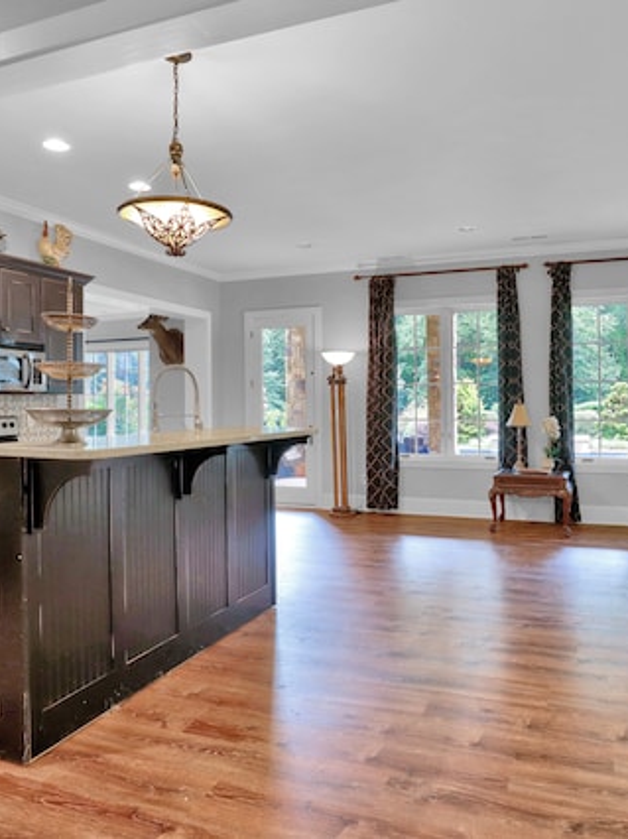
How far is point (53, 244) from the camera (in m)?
5.047
